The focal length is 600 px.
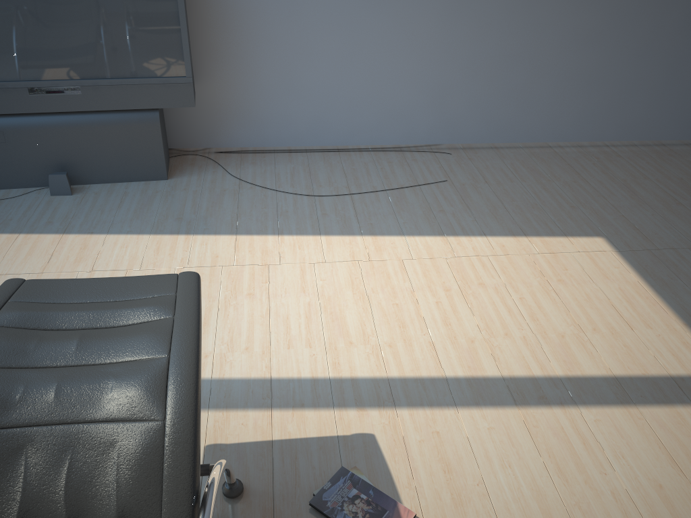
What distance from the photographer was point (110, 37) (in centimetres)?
366

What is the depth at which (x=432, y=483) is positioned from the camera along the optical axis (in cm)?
213

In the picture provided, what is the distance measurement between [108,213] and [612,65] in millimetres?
3824

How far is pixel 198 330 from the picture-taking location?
67.5 inches

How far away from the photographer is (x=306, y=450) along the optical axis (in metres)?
2.24

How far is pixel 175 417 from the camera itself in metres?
1.48

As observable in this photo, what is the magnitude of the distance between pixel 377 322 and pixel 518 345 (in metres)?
0.67

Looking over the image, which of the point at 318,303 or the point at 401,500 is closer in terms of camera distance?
the point at 401,500

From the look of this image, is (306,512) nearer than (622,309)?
Yes

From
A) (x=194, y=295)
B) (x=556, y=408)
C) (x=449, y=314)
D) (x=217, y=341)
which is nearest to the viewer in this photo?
(x=194, y=295)

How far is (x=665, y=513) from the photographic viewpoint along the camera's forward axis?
2.06 m

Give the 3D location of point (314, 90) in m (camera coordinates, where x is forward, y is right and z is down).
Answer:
(4.42, -0.23, -1.25)

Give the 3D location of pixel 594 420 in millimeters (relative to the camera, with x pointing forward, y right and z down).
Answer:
(2408, 1001, 650)

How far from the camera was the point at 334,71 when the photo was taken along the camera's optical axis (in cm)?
436

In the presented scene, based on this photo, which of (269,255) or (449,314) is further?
(269,255)

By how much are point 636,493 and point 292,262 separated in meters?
1.96

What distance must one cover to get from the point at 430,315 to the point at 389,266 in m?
0.47

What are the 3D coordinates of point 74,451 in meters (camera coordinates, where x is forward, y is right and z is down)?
(1.45, -0.66, 0.47)

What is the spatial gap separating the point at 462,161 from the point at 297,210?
4.89 feet

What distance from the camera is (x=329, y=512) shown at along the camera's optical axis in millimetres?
1994

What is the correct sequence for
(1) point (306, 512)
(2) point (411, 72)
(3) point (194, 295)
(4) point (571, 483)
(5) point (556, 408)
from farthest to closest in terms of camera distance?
(2) point (411, 72) > (5) point (556, 408) > (4) point (571, 483) > (1) point (306, 512) > (3) point (194, 295)

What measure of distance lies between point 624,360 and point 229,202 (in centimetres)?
249

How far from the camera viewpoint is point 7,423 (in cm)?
147
